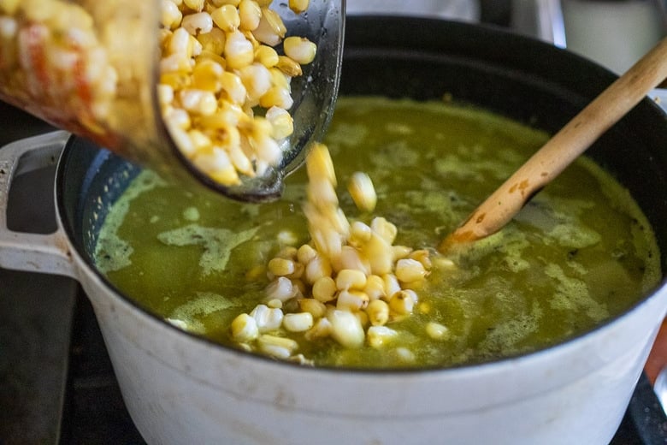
how long is the hominy kernel @ (277, 346) actually, not in the image
Tell me briefly.
Answer: It comes to about 1.6 cm.
what depth is the hominy kernel @ (277, 346) at
Tell me briefly.
Answer: Somewhere near 47.4 cm.
